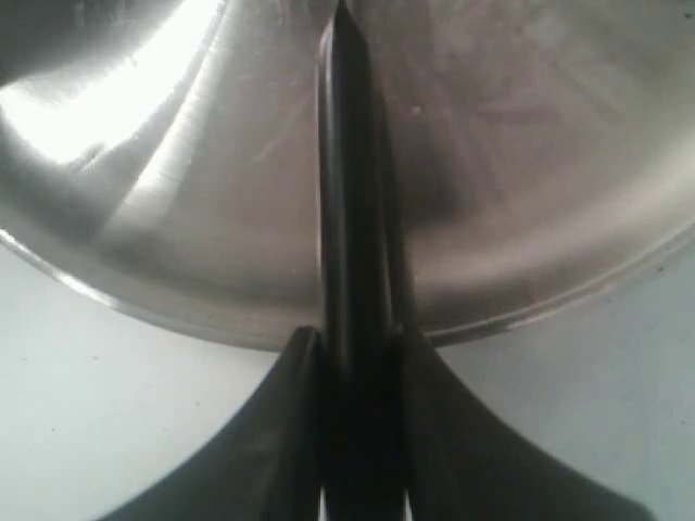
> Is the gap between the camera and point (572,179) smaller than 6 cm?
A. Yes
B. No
B
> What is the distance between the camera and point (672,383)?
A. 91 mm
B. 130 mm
B
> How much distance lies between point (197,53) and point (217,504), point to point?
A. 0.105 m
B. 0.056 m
A
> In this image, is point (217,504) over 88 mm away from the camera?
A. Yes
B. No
B
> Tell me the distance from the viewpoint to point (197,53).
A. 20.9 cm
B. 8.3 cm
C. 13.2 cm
C
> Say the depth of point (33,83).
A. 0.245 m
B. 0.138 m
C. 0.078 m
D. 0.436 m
B
